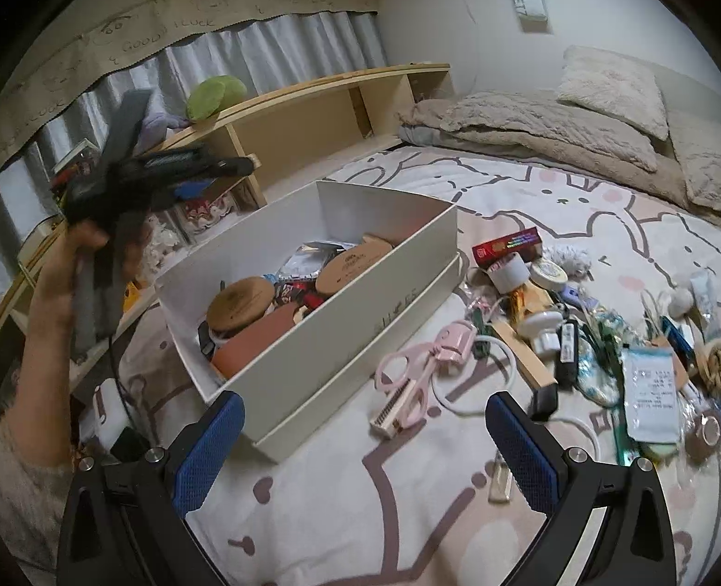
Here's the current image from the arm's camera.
the point at 199,224 depth estimate: 66 cm
the point at 422,202 range from camera: 33 cm
the point at 393,152 depth value: 83 cm
